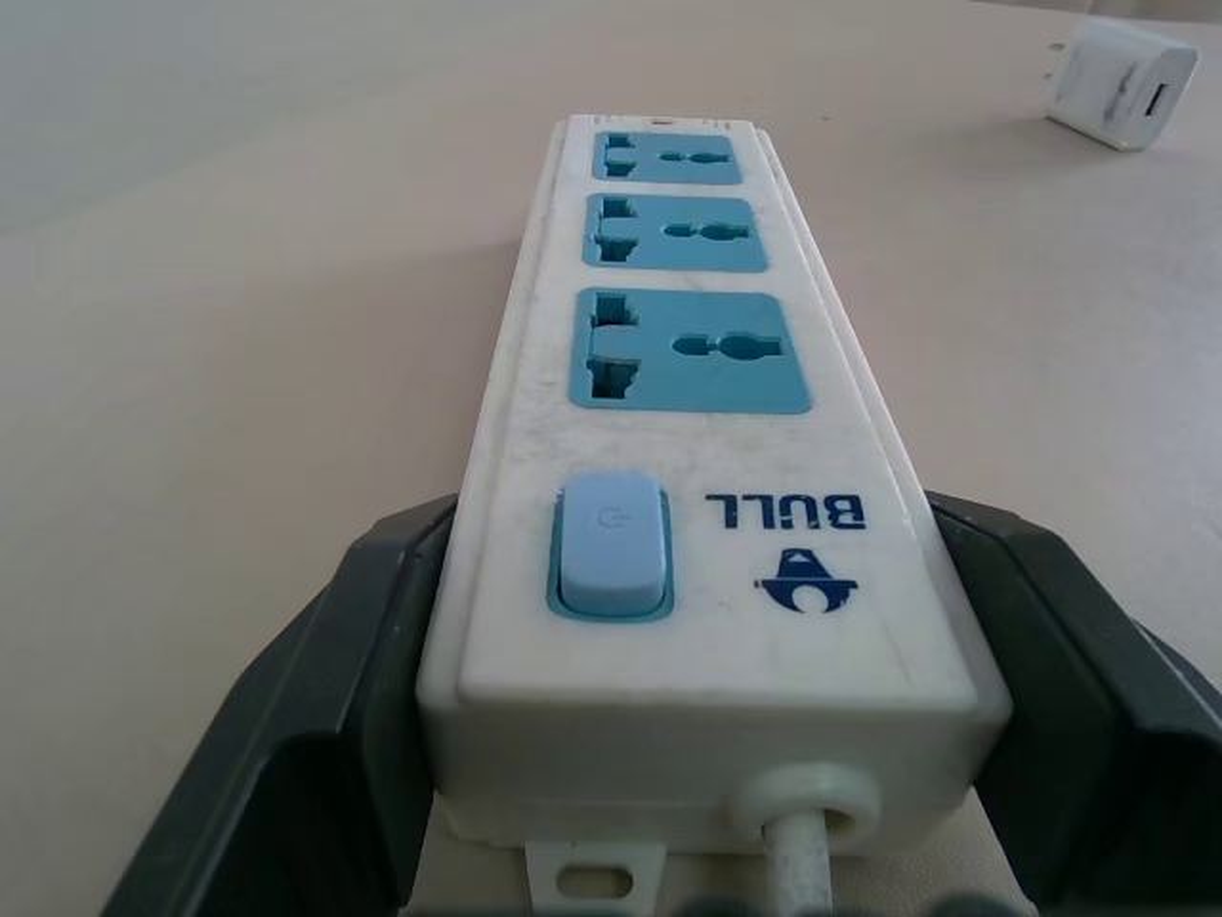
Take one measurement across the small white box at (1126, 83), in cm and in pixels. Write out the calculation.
Actual size ~ 4.3 cm
Opposite edges: (1066, 56), (1174, 106)
Size in the image = sqrt((1174 - 1066)**2 + (106 - 56)**2) = 119 px
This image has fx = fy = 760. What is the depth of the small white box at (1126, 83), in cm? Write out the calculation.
Distance = focal length * actual size / size in the image = 760 * 4.3 / 119 = 27.5 cm
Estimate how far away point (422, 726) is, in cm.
7.0
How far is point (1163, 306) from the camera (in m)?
0.20
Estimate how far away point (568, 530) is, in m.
0.08
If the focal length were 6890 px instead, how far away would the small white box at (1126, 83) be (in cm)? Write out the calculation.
Distance = focal length * actual size / size in the image = 6890 * 4.3 / 119 = 249.0 cm
